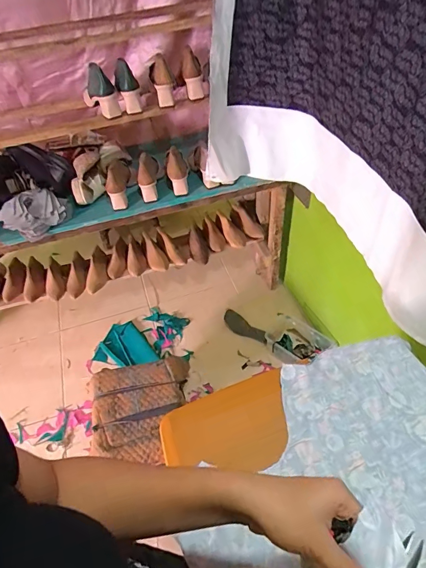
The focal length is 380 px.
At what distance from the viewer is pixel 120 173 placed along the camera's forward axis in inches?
51.91

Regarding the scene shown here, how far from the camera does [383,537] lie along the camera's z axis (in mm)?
302

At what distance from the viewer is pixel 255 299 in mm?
1861

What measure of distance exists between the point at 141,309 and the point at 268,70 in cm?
112.2

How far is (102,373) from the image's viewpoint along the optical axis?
49.15 inches

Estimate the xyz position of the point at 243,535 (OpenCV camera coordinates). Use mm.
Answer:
(41, 336, 513)

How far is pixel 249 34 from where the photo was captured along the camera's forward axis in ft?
3.556

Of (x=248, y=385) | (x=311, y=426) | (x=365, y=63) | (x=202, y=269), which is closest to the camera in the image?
(x=311, y=426)

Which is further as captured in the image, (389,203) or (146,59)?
(146,59)

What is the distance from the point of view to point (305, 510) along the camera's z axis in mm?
305

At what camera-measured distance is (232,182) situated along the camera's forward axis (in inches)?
50.60

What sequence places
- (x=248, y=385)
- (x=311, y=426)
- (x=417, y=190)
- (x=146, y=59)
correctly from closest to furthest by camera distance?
(x=311, y=426) → (x=248, y=385) → (x=417, y=190) → (x=146, y=59)

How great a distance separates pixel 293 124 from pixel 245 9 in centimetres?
33.3

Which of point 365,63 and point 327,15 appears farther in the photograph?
point 327,15

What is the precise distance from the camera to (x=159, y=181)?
1.313 m

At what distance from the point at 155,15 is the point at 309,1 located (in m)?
0.456

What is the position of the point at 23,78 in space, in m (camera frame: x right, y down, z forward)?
(-0.610, -0.661, 1.236)

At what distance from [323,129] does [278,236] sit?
0.539 m

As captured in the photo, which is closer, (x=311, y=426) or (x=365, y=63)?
(x=311, y=426)

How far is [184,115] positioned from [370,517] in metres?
1.565

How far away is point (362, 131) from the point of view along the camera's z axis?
92.0cm

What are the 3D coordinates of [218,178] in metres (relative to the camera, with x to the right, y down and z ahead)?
(0.018, -0.347, 1.261)

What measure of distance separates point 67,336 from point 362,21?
153.5 cm
